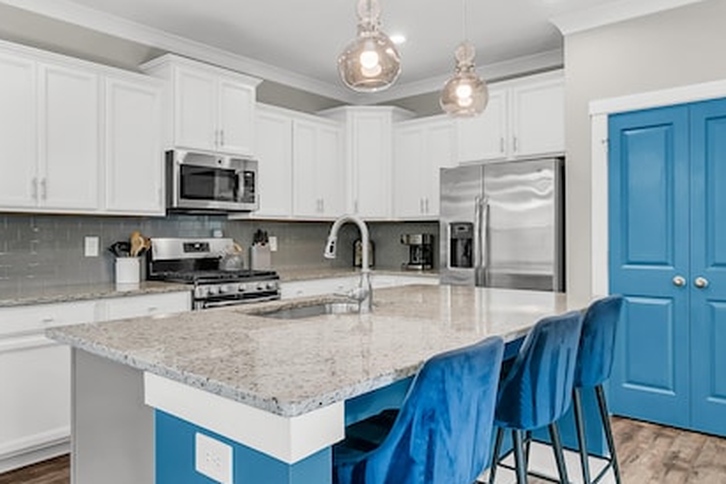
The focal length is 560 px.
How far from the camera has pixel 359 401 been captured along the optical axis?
5.05ft

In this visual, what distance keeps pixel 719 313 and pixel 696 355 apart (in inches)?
11.6

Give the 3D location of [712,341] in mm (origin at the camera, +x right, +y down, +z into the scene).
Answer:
(2099, 604, 3573)

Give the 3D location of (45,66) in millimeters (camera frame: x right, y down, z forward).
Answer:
(-1861, -1027, 3151)

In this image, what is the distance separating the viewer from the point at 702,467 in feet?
10.2

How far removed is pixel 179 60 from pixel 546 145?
9.11 feet

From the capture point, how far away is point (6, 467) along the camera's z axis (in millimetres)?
2805

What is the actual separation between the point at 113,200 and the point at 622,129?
11.1 ft

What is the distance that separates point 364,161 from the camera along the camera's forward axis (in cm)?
535

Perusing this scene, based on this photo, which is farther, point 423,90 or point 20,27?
point 423,90

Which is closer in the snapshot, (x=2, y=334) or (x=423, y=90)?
(x=2, y=334)

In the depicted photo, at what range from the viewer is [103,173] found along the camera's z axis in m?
3.46

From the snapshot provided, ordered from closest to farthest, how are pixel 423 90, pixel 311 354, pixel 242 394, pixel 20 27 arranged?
1. pixel 242 394
2. pixel 311 354
3. pixel 20 27
4. pixel 423 90

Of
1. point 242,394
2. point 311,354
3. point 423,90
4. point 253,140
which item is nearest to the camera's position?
point 242,394

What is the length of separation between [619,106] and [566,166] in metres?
0.51

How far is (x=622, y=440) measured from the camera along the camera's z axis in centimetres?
347

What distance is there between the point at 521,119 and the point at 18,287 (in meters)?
3.78

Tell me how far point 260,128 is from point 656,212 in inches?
117

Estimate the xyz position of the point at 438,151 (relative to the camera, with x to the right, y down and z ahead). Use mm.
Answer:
(670, -823, 5158)

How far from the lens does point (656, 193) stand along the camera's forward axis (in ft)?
12.3

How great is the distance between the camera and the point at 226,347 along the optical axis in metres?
1.55

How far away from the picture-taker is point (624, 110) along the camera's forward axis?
12.7 feet

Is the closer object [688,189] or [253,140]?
[688,189]
